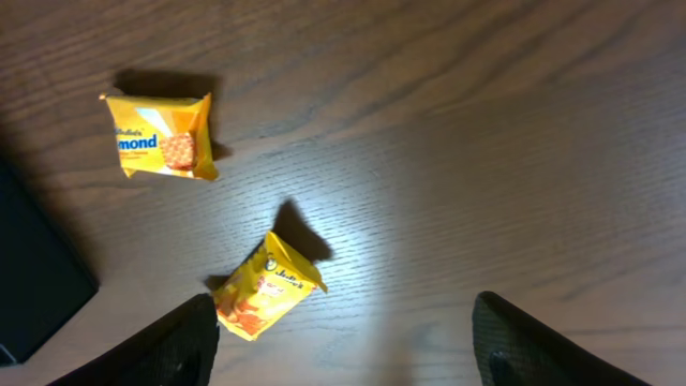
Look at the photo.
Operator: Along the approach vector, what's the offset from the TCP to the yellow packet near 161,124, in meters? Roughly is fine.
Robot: 0.14 meters
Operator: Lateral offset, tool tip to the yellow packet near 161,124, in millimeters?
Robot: Left: 113 millimeters
